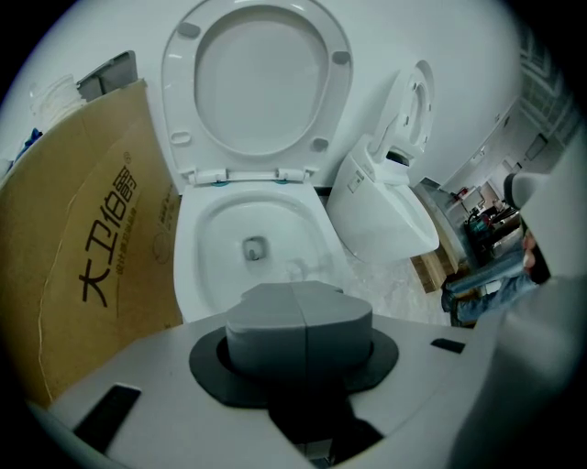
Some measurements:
**Say the depth of point (x=351, y=198). Answer in inches.**
about 25.8 in

**Is it the case that point (x=239, y=226) lies farther from the camera than point (x=223, y=191)?**
yes

**Need to know if point (x=235, y=145) is further from the camera than point (x=323, y=210).**
no

**Does point (x=289, y=195) lie beyond 7 in of the camera?**
yes

**Estimate the distance from the camera to point (x=210, y=234). Answer in inches.**
about 12.5 in

**Tell me how far it is between point (x=223, y=191) and point (x=210, y=234). Answer in inches.**
about 4.4 in

